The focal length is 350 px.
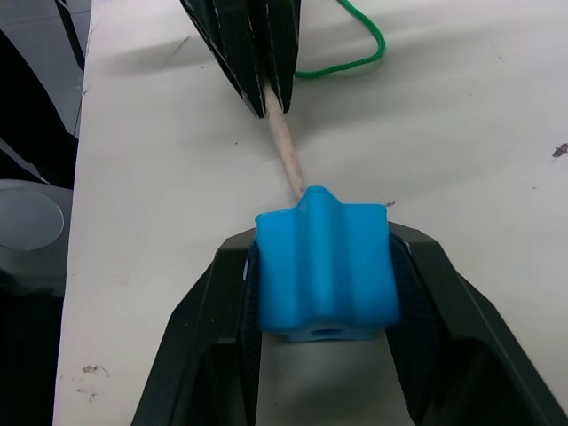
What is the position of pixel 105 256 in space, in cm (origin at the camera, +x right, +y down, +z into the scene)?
(-5.7, 1.5, 11.0)

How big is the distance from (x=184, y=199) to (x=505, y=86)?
0.418 feet

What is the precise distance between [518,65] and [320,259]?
12.6 centimetres

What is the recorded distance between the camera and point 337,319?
7.1 cm

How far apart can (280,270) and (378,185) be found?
0.169ft

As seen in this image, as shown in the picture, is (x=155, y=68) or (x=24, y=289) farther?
(x=24, y=289)

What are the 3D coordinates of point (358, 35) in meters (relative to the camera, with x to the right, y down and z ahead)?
(0.033, -0.077, 0.152)

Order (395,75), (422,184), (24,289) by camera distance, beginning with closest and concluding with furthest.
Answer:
1. (422,184)
2. (395,75)
3. (24,289)

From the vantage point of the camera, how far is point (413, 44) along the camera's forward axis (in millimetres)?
147

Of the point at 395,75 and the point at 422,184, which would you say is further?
the point at 395,75

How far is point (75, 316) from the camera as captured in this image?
10.1 cm

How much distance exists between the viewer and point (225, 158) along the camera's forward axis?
0.12 metres

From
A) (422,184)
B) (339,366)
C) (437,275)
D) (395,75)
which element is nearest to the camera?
(437,275)

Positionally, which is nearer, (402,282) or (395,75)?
(402,282)

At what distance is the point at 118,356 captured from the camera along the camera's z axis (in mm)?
95

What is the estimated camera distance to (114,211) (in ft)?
0.39

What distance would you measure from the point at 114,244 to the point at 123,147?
0.04 m

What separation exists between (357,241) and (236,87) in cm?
6.4

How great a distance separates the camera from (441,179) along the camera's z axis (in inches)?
4.45

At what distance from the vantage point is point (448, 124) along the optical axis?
12.4 cm

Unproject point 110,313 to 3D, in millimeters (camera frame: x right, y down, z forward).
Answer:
(-51, 30, 101)

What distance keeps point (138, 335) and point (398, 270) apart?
0.239ft

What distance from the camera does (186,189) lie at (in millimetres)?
120
